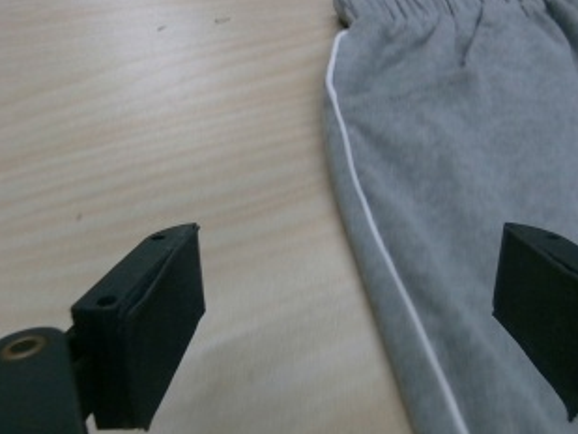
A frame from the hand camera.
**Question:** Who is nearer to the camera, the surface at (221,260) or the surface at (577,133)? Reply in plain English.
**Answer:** Of the surface at (221,260) and the surface at (577,133), the shallower in depth is the surface at (221,260).

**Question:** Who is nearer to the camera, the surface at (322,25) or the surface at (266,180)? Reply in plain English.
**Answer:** Of the surface at (322,25) and the surface at (266,180), the shallower in depth is the surface at (266,180).

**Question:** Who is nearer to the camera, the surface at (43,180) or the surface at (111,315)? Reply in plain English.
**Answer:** Of the surface at (43,180) and the surface at (111,315), the shallower in depth is the surface at (111,315).

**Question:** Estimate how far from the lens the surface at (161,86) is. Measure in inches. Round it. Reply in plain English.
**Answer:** In this image, the depth of the surface at (161,86) is roughly 8 inches.

